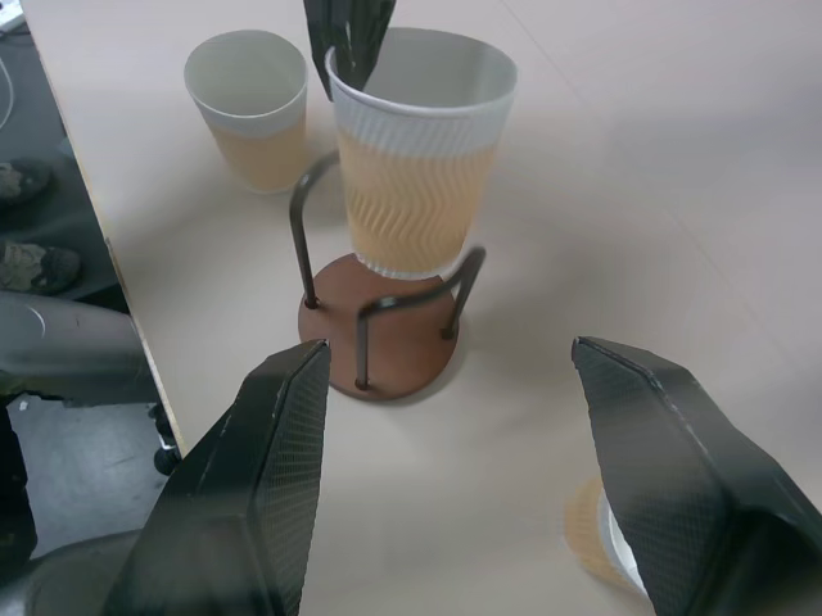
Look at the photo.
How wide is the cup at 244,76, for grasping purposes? Roughly 0.069 metres
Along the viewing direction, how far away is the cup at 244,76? Roughly 0.332 metres
